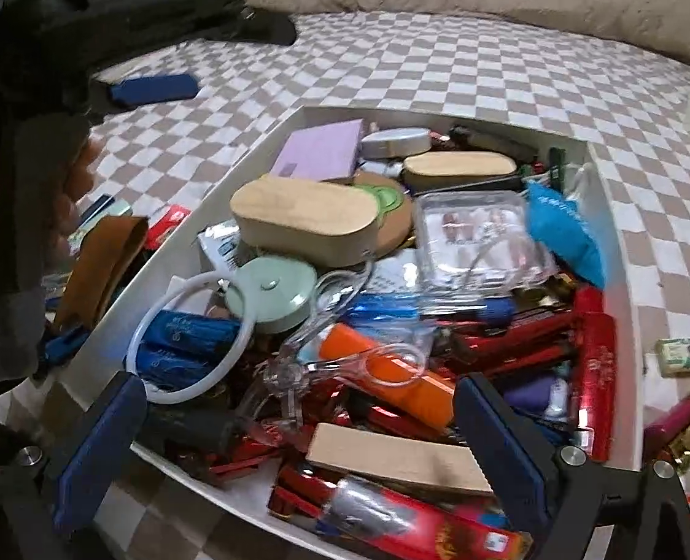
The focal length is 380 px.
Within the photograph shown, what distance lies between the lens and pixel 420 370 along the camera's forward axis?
149mm

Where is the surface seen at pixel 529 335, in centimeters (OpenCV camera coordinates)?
(8.8, 2.7, 16.4)

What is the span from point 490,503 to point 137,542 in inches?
6.87

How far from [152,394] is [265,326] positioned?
2.56 inches

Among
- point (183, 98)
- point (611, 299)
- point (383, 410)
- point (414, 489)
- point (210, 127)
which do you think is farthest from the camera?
point (210, 127)

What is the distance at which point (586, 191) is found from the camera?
0.239 metres

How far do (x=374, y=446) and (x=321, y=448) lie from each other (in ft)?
0.068

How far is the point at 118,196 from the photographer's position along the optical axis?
1.125 ft

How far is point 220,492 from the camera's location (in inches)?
5.70

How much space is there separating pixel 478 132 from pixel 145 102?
0.812ft

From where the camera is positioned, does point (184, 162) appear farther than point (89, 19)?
Yes

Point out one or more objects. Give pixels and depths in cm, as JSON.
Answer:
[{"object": "brown pouch", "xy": [102, 264], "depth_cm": 22.3}]

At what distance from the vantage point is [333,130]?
0.964ft

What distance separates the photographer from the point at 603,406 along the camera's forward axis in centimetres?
13.6

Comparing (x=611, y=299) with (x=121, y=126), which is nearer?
(x=611, y=299)

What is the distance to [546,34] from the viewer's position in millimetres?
620

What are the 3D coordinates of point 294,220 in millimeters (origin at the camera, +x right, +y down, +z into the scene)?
(-27, -32, 199)

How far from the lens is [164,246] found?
218 mm
